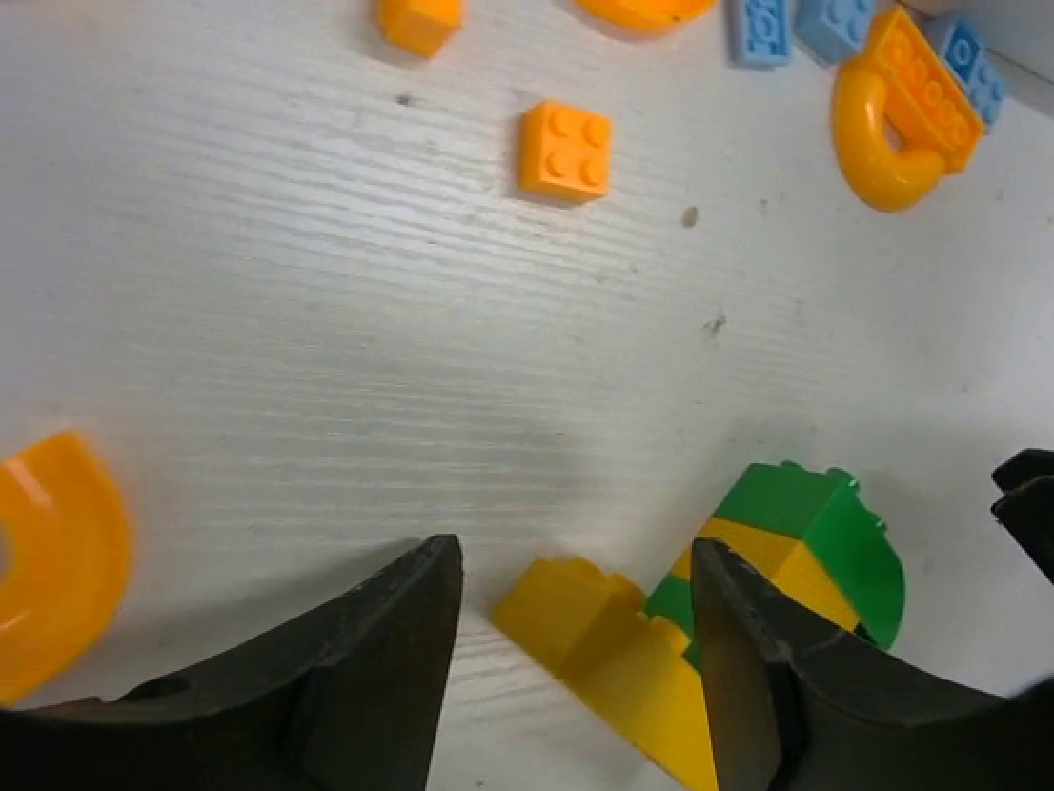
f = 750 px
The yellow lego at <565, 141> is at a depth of 0.149 metres.
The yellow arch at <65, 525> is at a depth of 0.115 metres.
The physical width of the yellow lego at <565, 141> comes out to 0.018 metres.
